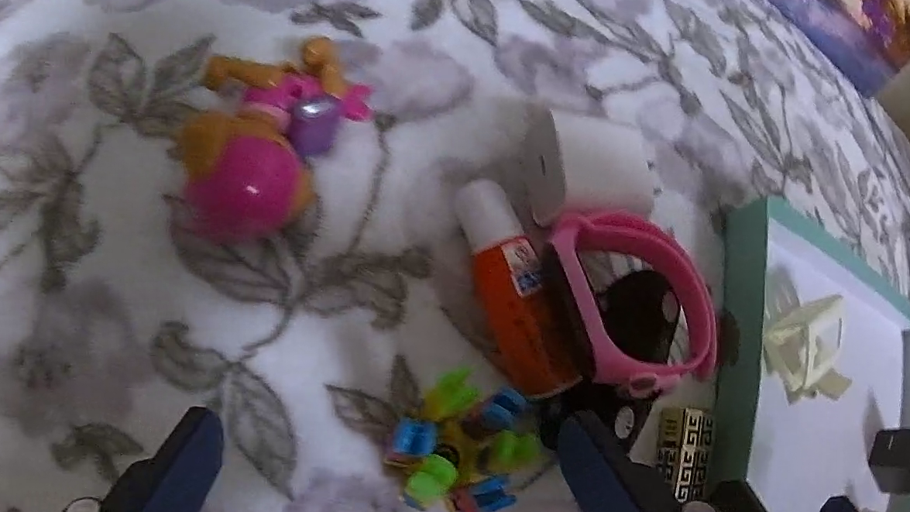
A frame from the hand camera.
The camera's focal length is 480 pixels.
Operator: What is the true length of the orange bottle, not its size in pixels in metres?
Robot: 0.075 metres
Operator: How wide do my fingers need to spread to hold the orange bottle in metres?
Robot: 0.022 metres
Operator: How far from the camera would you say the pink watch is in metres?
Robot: 0.139 metres
